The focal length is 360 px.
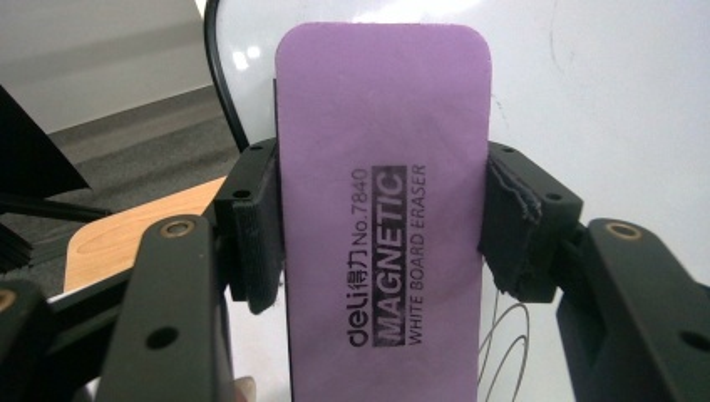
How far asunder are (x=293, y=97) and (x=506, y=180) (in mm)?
56

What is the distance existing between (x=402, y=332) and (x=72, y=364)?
7.4 cm

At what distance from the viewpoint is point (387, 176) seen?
0.310 ft

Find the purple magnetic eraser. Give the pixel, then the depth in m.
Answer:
(385,201), 0.096 m

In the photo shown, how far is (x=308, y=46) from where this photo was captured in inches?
3.48

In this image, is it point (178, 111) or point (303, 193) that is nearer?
point (303, 193)

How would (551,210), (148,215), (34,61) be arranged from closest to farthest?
(551,210) → (148,215) → (34,61)

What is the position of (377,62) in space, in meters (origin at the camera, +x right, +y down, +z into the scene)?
(0.006, -0.034, 0.090)

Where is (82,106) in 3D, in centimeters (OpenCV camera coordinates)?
(-106.0, -36.8, 140.8)

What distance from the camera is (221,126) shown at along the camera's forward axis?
1.45m

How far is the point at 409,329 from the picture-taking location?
3.96 inches

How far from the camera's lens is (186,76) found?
1484mm

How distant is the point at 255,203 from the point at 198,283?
0.068ft

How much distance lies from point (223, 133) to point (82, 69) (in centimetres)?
54.1

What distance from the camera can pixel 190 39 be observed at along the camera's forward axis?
1.40 meters

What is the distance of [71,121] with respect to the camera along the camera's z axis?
142.9cm

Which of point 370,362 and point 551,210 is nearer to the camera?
point 551,210

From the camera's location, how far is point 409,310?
10.0 centimetres
